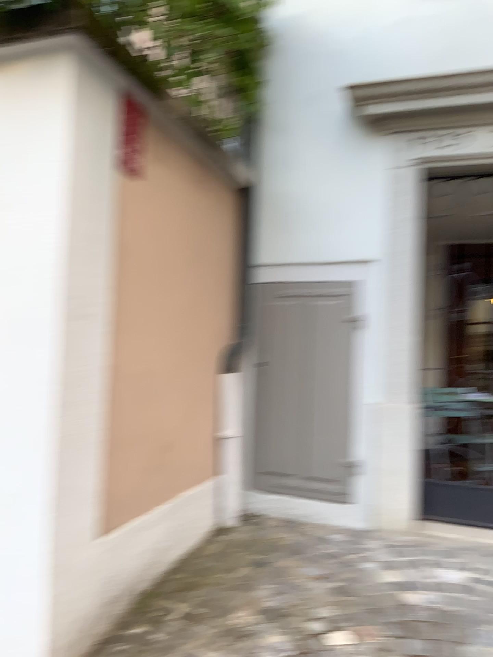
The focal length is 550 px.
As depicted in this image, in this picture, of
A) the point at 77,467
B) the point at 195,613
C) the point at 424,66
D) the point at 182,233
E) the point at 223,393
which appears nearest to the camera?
the point at 77,467

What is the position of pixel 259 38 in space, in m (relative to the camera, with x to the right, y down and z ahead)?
(0.08, -1.61, 3.12)

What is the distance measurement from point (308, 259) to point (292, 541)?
5.19 feet

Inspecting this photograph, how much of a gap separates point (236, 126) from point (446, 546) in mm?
2377

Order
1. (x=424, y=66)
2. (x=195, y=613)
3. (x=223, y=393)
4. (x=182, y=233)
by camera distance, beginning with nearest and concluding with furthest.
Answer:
(x=195, y=613)
(x=182, y=233)
(x=223, y=393)
(x=424, y=66)

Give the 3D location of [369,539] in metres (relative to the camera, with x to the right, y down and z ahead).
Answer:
(0.64, 1.12, 2.81)

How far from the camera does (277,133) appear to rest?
343 centimetres

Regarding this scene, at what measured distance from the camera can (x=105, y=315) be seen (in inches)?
73.4

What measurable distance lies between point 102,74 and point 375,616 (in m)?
2.21

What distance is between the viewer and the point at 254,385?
3.31m

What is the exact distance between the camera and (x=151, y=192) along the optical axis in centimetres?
216

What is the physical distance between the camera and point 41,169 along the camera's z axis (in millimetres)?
1867

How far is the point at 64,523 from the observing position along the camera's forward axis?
1762 millimetres

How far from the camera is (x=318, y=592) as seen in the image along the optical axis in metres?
2.30

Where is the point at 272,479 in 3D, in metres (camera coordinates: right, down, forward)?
(0.16, 0.96, 3.31)

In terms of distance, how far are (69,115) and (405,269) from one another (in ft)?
6.34

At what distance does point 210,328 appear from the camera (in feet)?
8.96

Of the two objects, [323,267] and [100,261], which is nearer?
[100,261]

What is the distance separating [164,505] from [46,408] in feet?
2.54

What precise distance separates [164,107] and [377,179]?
1418mm

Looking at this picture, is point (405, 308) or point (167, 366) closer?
point (167, 366)

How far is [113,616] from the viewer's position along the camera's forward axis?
196 centimetres
